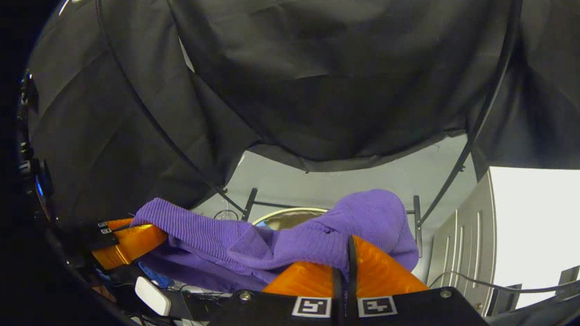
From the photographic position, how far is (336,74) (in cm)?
84.7

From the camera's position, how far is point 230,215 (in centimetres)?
143.4

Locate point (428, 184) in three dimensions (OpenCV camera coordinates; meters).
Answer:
(0.817, 0.172, 1.140)

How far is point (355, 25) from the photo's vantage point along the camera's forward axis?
641 mm

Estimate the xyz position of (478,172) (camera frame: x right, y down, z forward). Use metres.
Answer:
(1.092, 0.102, 0.966)

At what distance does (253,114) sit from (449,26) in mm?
1064

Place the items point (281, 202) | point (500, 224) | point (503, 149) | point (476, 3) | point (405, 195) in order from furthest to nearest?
point (281, 202) > point (405, 195) > point (503, 149) > point (476, 3) > point (500, 224)

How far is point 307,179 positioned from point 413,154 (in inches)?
28.58

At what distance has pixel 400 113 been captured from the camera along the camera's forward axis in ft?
3.148

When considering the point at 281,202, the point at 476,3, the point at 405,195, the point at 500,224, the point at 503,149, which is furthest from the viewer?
the point at 281,202

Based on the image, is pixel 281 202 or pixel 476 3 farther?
pixel 281 202

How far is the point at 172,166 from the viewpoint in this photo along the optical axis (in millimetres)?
1116

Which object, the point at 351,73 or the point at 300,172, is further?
the point at 300,172

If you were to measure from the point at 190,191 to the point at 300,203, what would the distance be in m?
0.725

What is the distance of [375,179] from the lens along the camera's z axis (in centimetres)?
128.7

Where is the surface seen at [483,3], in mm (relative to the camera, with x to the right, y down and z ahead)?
(714, -715, 383)

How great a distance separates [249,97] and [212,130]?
1.128 ft

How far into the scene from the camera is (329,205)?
129.4 cm

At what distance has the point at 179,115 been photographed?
1.024 metres

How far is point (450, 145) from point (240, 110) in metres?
1.382

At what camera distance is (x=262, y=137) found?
1334 millimetres

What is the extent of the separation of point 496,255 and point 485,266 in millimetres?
53

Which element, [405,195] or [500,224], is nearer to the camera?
[500,224]
